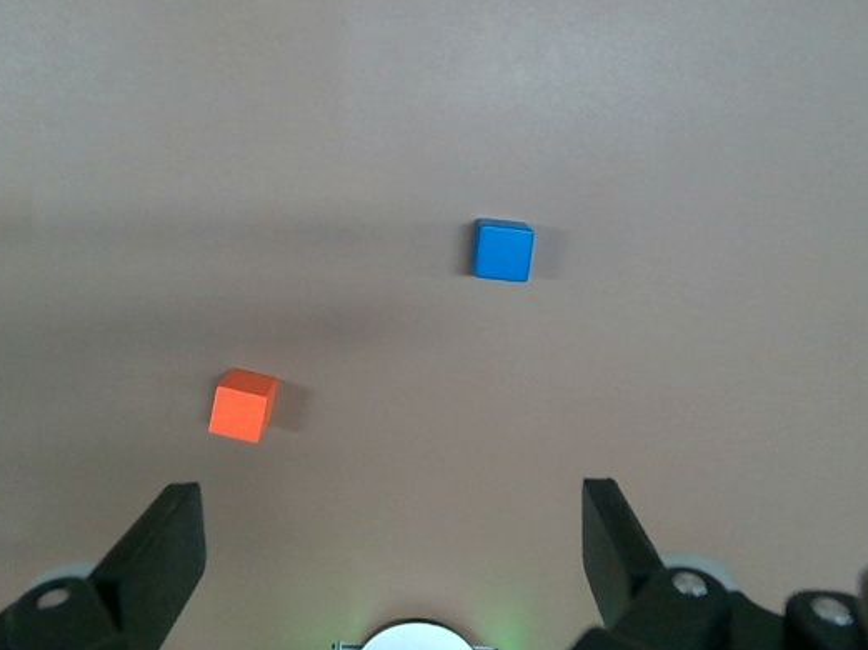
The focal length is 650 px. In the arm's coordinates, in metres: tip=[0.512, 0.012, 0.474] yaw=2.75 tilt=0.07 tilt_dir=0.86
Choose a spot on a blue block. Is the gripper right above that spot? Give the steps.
Blue block: at (503, 240)
Going straight down, the gripper lands at: (430, 227)
Gap right in the image: about 0.067 m
Gap up in the image: about -0.006 m
Image right, in the arm's axes = (cos(yaw), sin(yaw)) = (cos(2.75), sin(2.75)) = (-0.924, 0.382)
Image up, in the arm's axes = (-sin(yaw), cos(yaw)) = (-0.382, -0.924)
Move = gap right * image right + gap up * image up = 0.067 * (-0.924, 0.382) + (-0.006) * (-0.382, -0.924) = (-0.060, 0.031) m
Target = tip + move = (0.512, 0.012) + (-0.060, 0.031) = (0.452, 0.043) m
Length of the move = sqrt((-0.060)^2 + 0.031^2) = 0.068 m
Lined up (within 0.02 m)? 0.068 >= 0.02, so no
